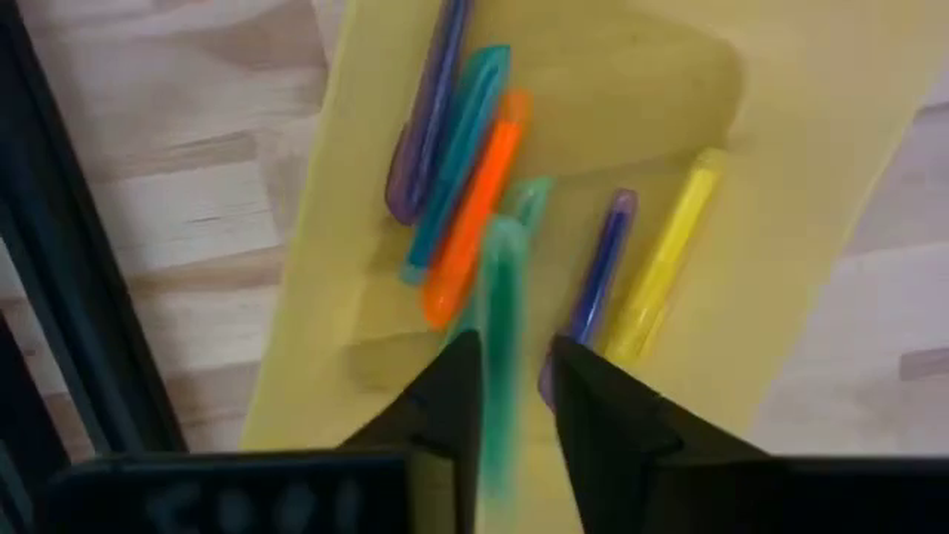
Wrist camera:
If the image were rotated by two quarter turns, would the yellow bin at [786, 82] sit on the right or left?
left
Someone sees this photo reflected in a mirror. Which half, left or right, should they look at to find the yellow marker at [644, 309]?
left
